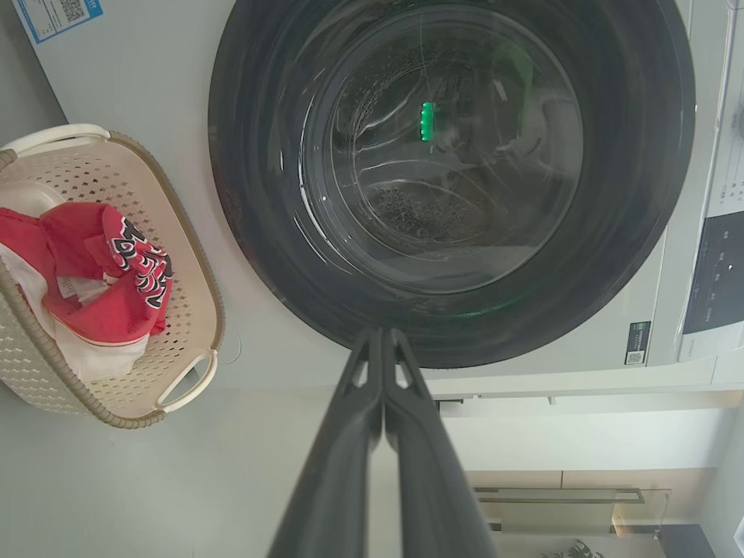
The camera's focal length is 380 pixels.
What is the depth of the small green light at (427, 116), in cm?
39.9
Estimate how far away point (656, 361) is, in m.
0.43
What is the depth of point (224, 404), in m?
0.70
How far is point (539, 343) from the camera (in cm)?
41.9
